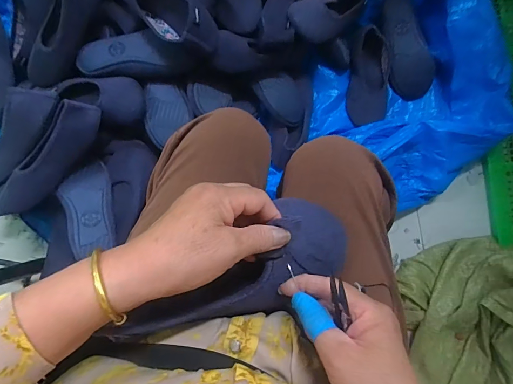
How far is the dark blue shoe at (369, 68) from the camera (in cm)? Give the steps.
Edges: (367, 25), (367, 124)
True size across the line of sight ≈ 24.3 cm
Size in the image = 124 - 25 = 99 px
Focal length ≈ 330 px
Depth = focal length · true size / size in the image = 330 · 24.3 / 99 = 81.0 cm
